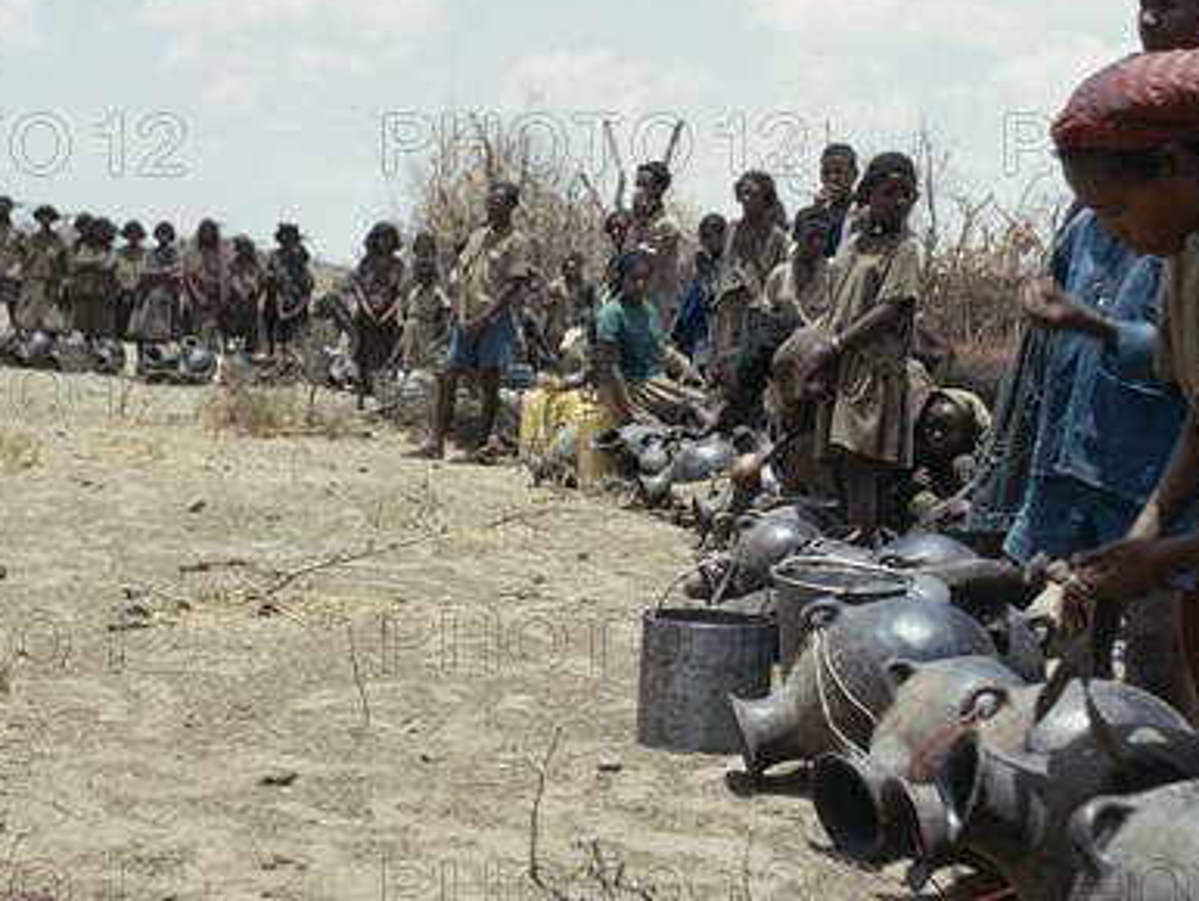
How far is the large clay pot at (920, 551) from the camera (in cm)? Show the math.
Edges: (878, 561), (974, 550)
Physical span ~ 32.6 cm
Span in pixels = sqrt((974 - 878)**2 + (561 - 550)**2) = 97 px
Focal length ~ 1680 px
Distance from the camera = focal length * physical span / span in pixels = 1680 * 32.6 / 97 = 564.6 cm
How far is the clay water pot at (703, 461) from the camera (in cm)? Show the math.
Edges: (674, 465), (738, 449)
Physical span ~ 38.6 cm
Span in pixels = sqrt((738 - 674)**2 + (465 - 449)**2) = 66 px
Distance from the camera = focal length * physical span / span in pixels = 1680 * 38.6 / 66 = 982.5 cm
